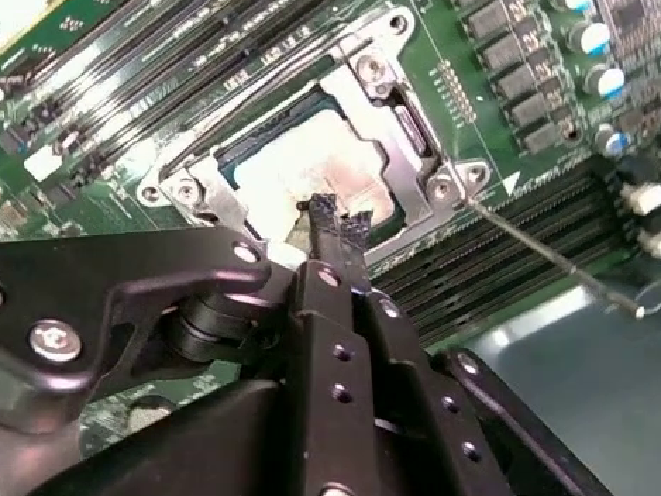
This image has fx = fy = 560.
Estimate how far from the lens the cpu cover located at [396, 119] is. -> 6.9 in.
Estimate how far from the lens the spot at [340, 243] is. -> 5.8 in.
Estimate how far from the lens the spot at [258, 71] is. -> 6.6 in.
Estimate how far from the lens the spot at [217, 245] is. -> 4.3 in.
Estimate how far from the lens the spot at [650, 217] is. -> 7.4 in.
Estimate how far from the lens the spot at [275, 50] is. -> 6.5 in.
